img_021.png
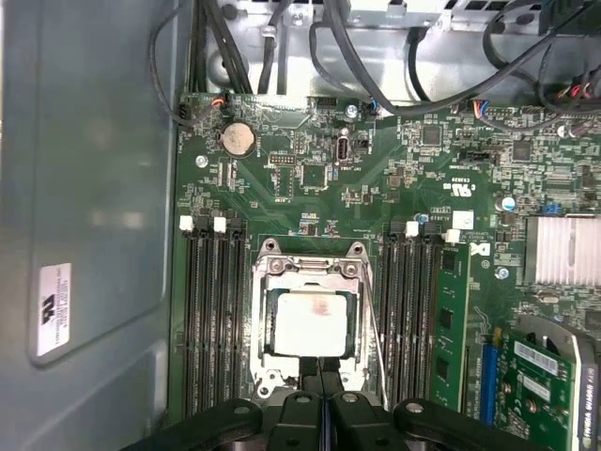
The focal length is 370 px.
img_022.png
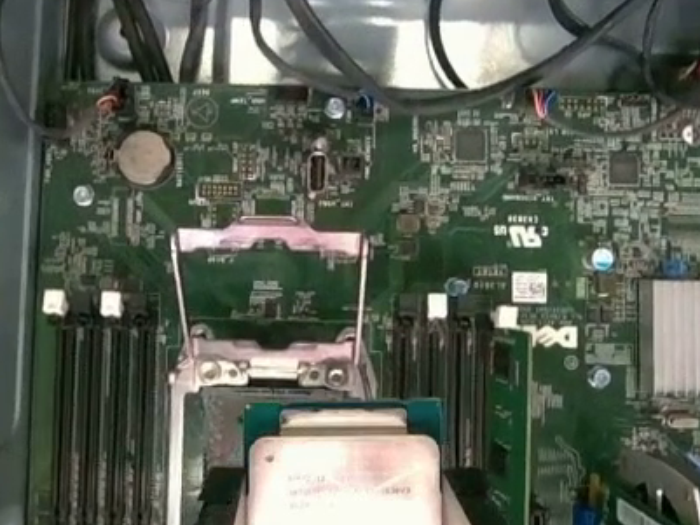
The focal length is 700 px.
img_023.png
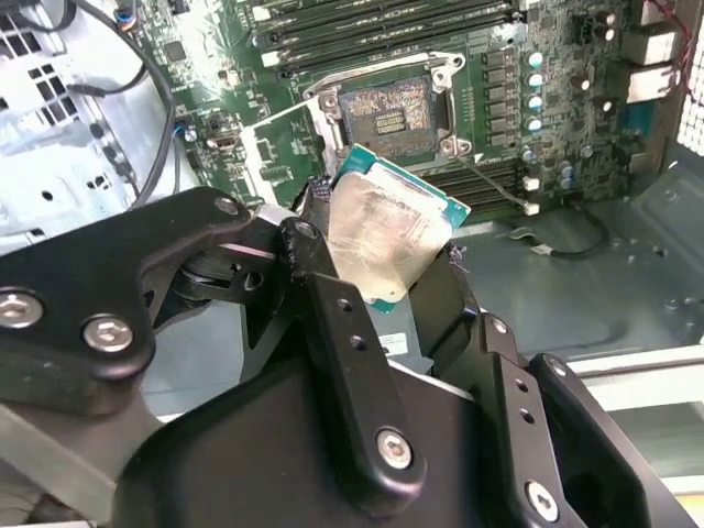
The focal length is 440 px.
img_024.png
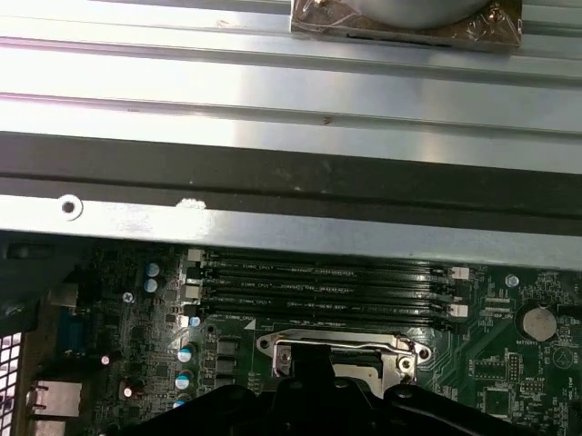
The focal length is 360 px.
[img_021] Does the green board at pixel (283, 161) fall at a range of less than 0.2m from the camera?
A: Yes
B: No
B
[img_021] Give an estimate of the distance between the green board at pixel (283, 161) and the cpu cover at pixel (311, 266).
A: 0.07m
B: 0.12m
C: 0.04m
A
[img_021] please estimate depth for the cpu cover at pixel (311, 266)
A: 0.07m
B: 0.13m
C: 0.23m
C
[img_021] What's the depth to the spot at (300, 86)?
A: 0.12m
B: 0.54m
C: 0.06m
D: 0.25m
D
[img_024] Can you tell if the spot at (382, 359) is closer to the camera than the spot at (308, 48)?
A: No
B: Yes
B
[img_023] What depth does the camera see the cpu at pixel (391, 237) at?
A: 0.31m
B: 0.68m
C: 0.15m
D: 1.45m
C
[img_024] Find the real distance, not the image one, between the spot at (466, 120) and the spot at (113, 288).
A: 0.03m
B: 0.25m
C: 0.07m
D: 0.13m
B
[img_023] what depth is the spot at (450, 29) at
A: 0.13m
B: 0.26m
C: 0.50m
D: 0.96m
B
